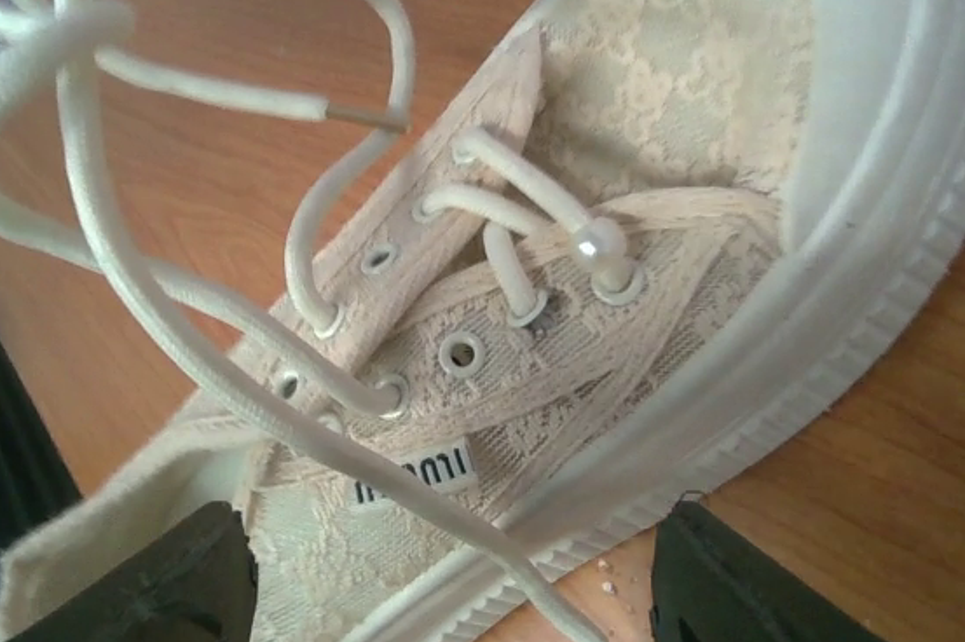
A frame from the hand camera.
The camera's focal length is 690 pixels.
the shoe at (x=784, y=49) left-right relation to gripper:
right
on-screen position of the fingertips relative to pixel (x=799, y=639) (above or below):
above
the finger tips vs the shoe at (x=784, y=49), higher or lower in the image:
lower
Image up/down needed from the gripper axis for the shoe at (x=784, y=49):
up
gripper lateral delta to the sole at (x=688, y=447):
right: 4.3 centimeters
